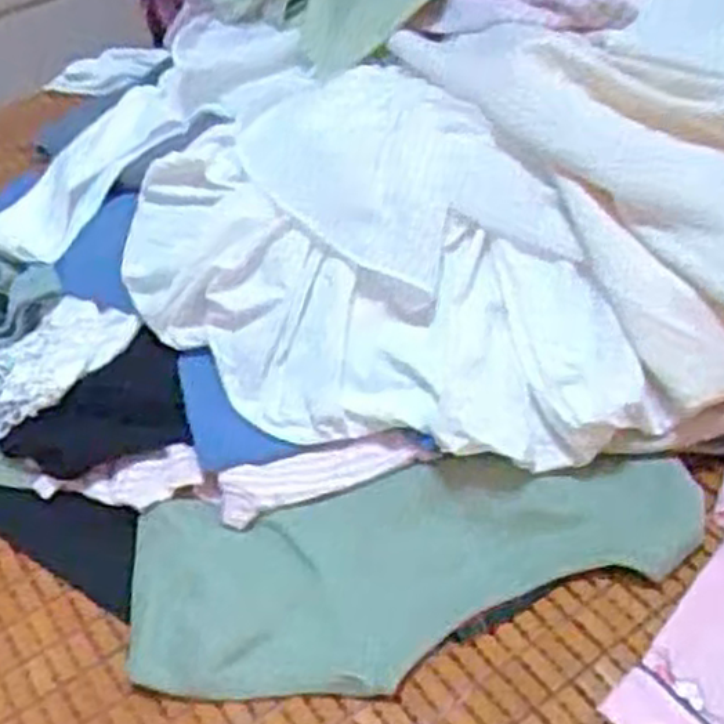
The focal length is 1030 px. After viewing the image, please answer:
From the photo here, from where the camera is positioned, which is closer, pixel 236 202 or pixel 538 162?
pixel 538 162

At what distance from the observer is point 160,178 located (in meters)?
0.821

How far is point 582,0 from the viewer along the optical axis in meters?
0.754

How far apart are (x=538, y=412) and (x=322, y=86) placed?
0.329 meters

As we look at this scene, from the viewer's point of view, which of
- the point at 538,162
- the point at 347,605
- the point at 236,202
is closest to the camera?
the point at 347,605

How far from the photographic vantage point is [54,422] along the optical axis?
760 mm

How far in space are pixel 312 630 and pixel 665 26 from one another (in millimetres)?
527

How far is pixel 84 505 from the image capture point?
2.403 feet

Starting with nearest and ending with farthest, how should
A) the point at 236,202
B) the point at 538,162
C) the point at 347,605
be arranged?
the point at 347,605
the point at 538,162
the point at 236,202

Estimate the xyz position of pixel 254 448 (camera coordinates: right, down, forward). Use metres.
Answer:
(-0.073, 0.059, 0.712)

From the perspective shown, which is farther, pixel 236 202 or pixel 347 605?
pixel 236 202

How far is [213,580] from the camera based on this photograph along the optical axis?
0.661 m

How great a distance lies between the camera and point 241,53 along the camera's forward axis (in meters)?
0.921

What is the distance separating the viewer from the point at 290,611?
0.637 m

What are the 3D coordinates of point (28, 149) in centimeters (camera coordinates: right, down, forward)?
(-36.0, -23.0, 113.7)

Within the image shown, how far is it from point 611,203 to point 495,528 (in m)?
0.228

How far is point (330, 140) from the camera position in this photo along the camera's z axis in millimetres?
766

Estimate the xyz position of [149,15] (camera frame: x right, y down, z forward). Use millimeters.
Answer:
(-424, -694, 2086)

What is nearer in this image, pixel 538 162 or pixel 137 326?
pixel 538 162

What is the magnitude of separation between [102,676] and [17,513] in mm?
162

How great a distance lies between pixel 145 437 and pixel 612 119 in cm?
39.7

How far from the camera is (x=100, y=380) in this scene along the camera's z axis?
0.767 metres

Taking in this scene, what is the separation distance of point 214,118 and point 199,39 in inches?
5.31
